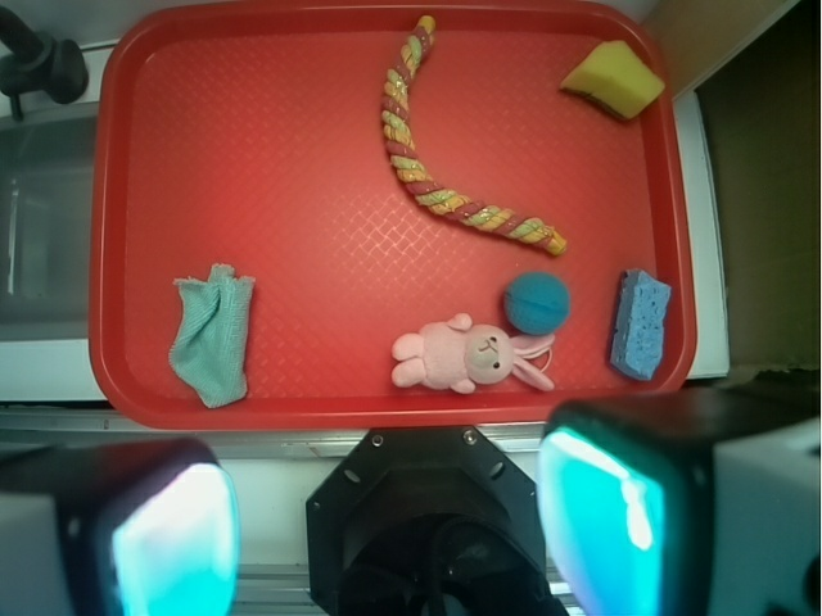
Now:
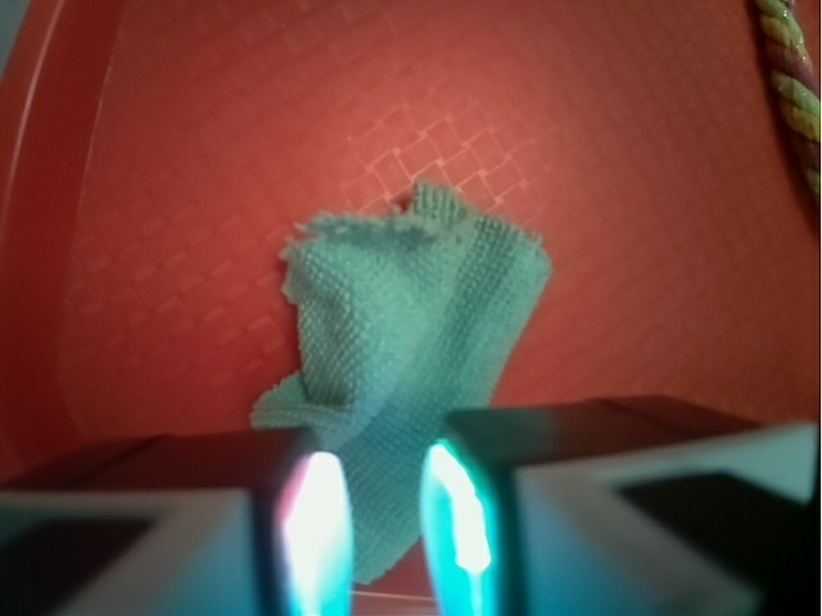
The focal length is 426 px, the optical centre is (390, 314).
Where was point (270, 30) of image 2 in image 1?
[172, 236]
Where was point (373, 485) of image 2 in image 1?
[238, 385]
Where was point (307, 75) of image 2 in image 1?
[188, 247]
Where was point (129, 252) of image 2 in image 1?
[142, 325]
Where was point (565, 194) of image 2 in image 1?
[294, 258]
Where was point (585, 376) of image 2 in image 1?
[324, 327]
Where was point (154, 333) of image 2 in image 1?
[156, 351]
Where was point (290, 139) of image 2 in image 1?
[187, 271]
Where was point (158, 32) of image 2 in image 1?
[136, 248]
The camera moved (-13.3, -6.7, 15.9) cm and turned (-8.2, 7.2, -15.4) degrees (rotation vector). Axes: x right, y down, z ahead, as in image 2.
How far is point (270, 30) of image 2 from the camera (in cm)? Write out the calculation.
Match in image 1: (172, 236)
Lens distortion: too large to triangulate
Estimated depth ≈ 10.2 cm
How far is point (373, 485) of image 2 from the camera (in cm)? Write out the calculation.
Match in image 1: (238, 385)
Lens distortion: small
With the camera's turn undone = (238, 385) rotated by (8.2, -7.2, 15.4) degrees = (170, 274)
Shift in y = 274 - 485 = -211 px
Pixels from centre = 274 - 314 = -40 px
Depth = (focal length · move down - pixels from centre · move ahead) / shift = (426 · (-6.7) - (-40) · 15.9) / (-211) = (-2854.2 - (-636)) / (-211) = -2218.2 / (-211) = 10.5 cm
